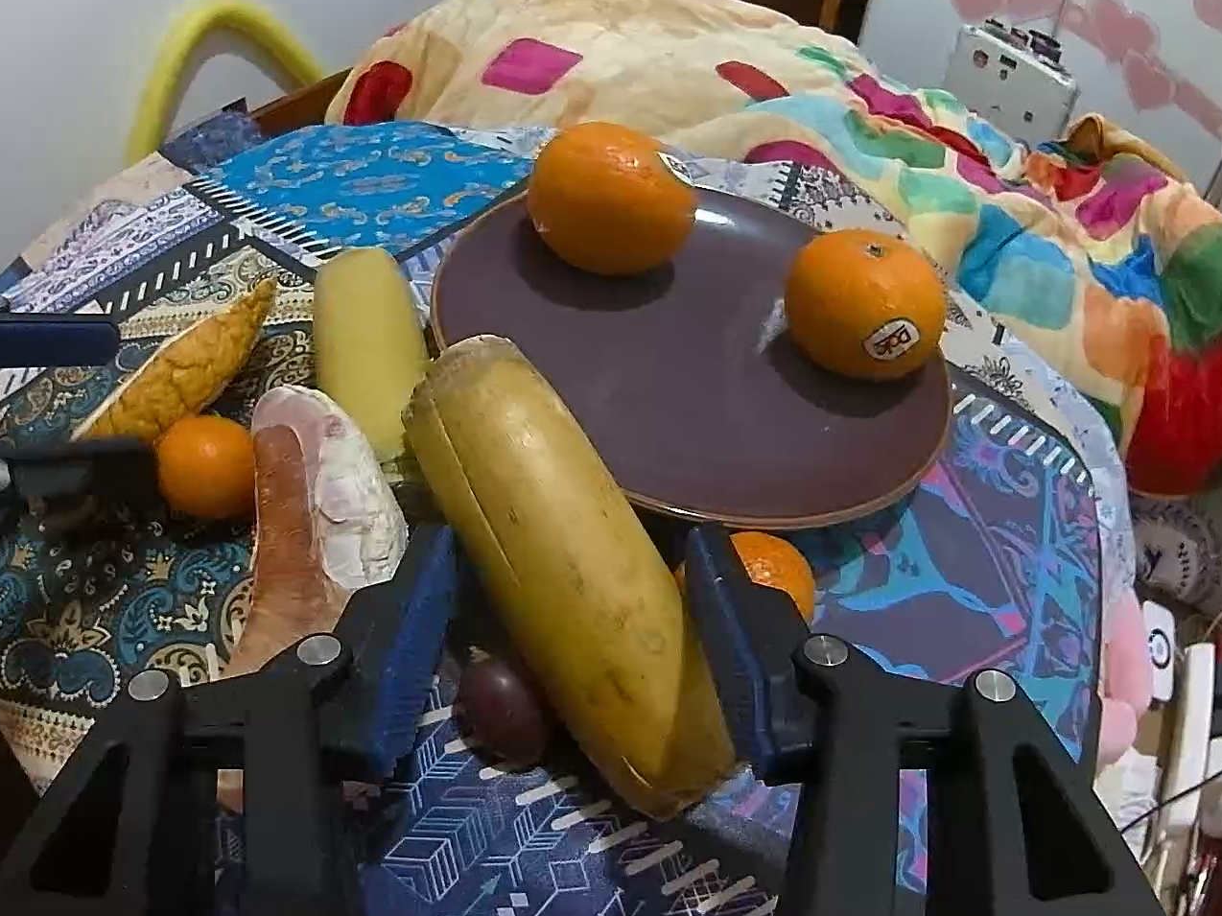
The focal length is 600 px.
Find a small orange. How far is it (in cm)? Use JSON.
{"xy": [607, 201], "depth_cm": 20.4}
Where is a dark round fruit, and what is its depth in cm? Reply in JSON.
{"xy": [500, 708], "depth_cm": 11.1}
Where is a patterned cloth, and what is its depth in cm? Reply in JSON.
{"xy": [570, 20], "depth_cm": 59.0}
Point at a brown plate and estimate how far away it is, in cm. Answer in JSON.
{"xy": [676, 366], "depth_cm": 20.8}
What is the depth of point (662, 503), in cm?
14.4
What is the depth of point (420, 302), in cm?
23.0
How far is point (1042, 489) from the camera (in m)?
0.180
